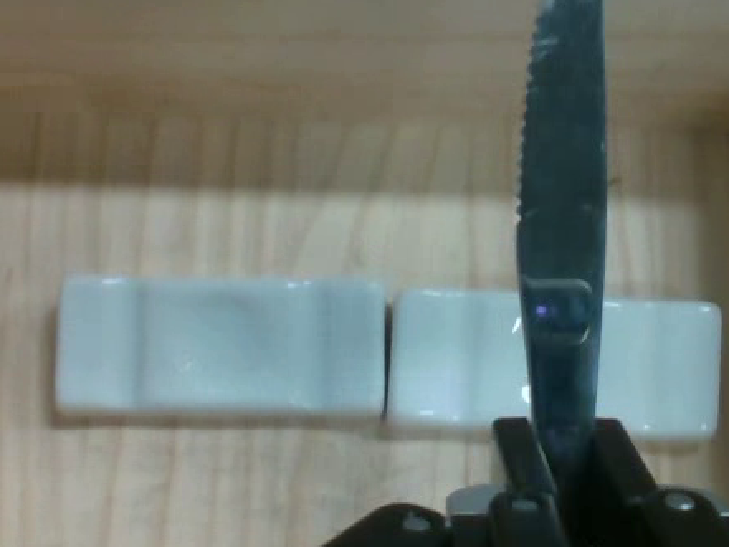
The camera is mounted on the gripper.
Input: Depth-wise, the point at (73, 420) or the serrated blade at pixel (566, 180): which comes first? Reply in plain English.
Output: The serrated blade at pixel (566, 180), by the look of it.
Input: Depth-wise, the point at (415, 527) or the point at (412, 83): which comes first? Tell me briefly.
Output: The point at (415, 527), by the look of it.
Input: Depth-wise, the point at (612, 509) or the point at (300, 111): which comes first? Tell me briefly.
Output: The point at (612, 509), by the look of it.
Input: Depth of the point at (304, 488) from the viewer? A rough figure will do. Tell me briefly.
Output: Estimated at 13 inches.
Input: If I'm looking through this camera, how far away is the point at (440, 311)? A rough figure will do. Answer in a sentence.
Output: It's roughly 13 inches from the lens.
